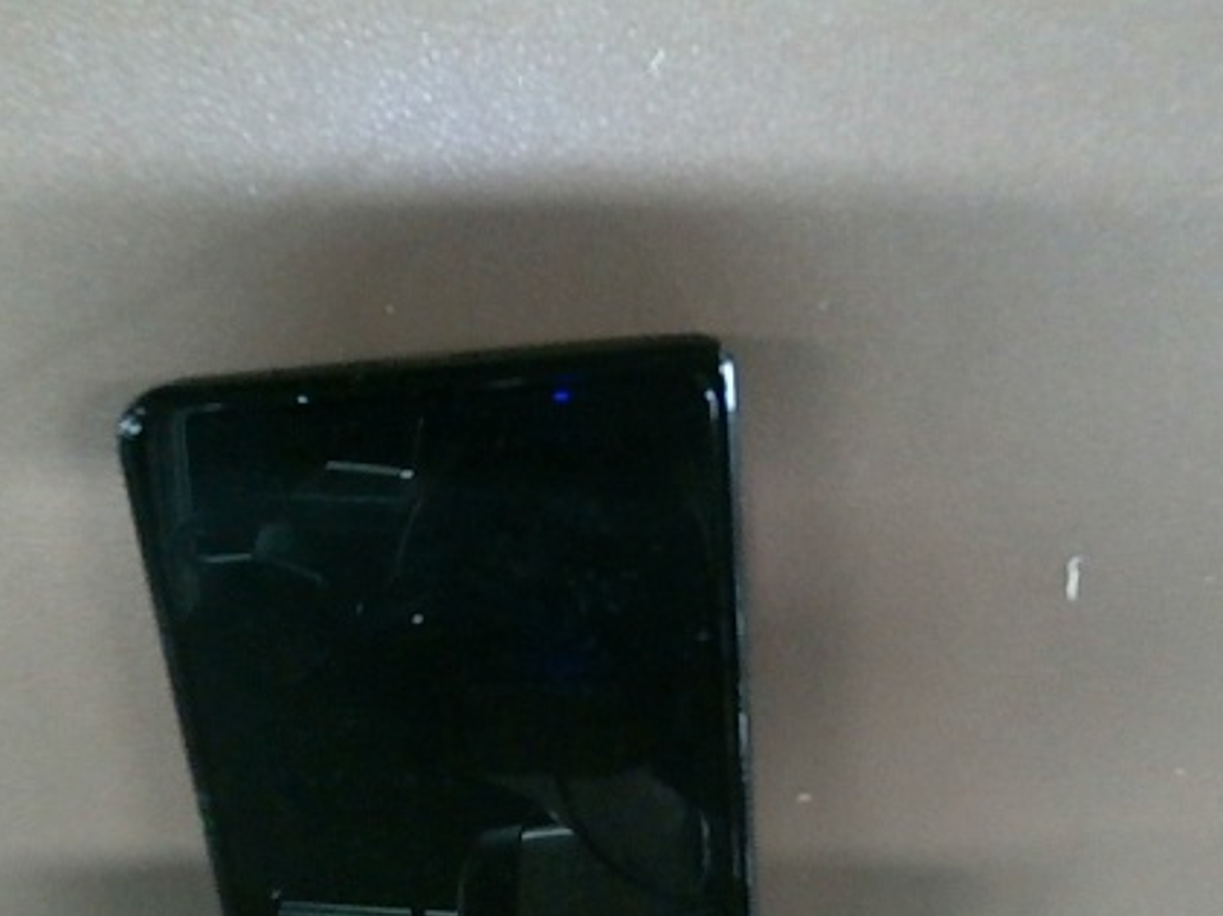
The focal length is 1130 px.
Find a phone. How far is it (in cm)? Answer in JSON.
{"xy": [447, 578], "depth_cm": 12.4}
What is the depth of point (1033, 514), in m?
0.139
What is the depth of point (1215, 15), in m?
0.121
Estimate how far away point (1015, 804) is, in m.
0.153
